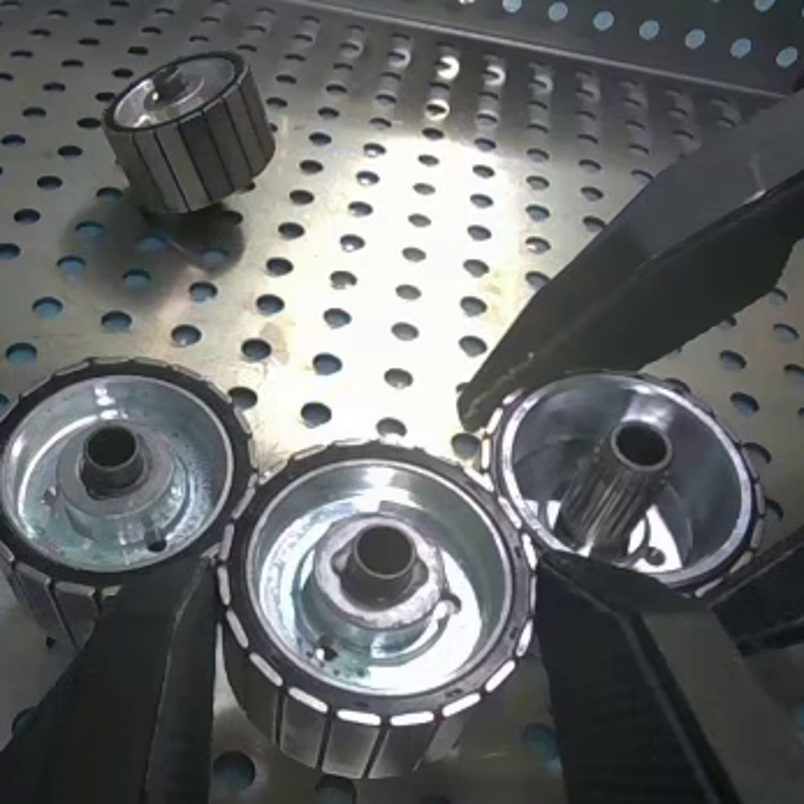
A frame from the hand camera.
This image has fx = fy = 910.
check: width of the small shiny ribbed metal roller at [188, 130] < 1.7 cm?
(1) No
(2) Yes
Answer: (1) No
Need depth of the small shiny ribbed metal roller at [188, 130] from the camera.
(1) 8.9 cm
(2) 19.4 cm
Answer: (2) 19.4 cm
